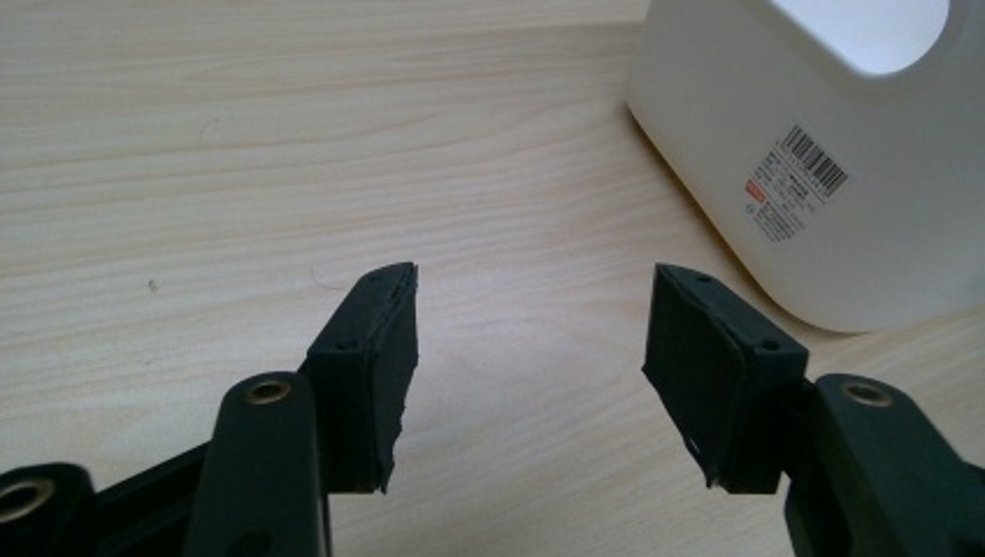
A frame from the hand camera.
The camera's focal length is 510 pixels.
Q1. Judging by the image, how wide do you think the sticker is?
(A) 141 millimetres (B) 34 millimetres (C) 70 millimetres
A1. B

Q2. If you stretched a string from the barcode label seen at x=802, y=147 straight to the sticker seen at x=795, y=182, how long would it be, in mm? Roughly is fine.
A2. 12 millimetres

